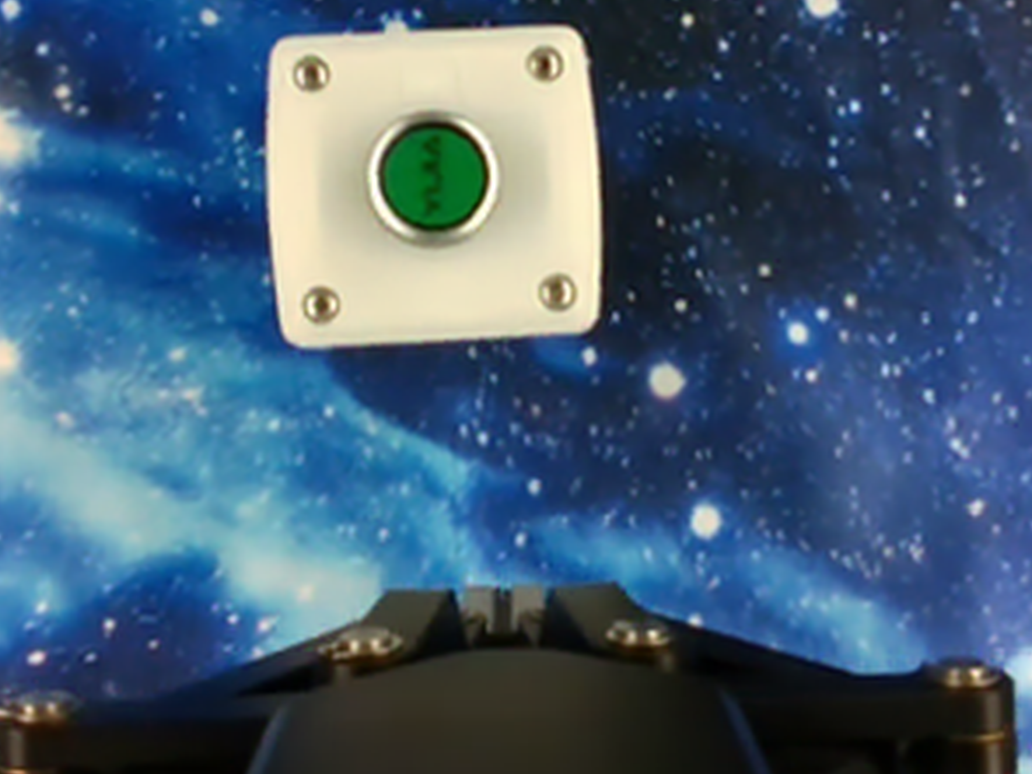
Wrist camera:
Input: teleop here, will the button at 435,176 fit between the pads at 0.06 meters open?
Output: Yes
